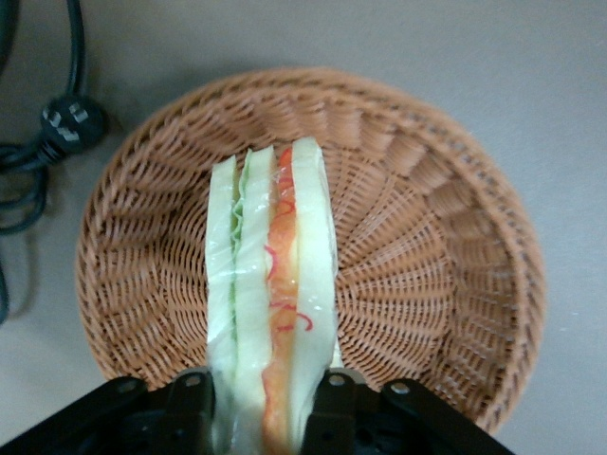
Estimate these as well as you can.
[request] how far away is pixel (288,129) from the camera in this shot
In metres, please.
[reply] 0.23 metres.
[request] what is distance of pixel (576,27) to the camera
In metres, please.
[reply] 0.22 metres.
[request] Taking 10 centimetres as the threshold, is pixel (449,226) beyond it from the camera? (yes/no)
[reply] Yes.
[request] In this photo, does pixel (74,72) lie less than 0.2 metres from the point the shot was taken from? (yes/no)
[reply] No.
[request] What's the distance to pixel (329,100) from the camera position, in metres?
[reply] 0.19 metres.
